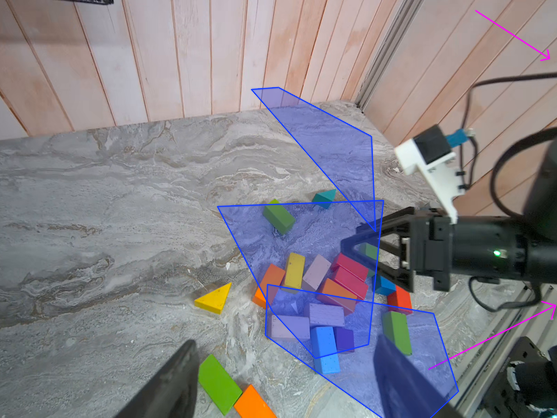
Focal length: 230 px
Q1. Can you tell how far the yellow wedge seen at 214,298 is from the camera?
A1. About 13.3 inches.

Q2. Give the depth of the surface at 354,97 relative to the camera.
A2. About 32.9 inches.

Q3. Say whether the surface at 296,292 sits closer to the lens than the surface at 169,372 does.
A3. No.

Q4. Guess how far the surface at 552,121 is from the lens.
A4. About 19.5 inches.

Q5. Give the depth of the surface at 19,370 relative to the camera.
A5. About 10.8 inches.

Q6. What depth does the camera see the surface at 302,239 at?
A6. About 18.1 inches.

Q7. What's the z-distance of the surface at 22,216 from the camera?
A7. About 14.4 inches.

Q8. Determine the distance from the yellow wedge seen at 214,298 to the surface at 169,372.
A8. About 11.0 inches.

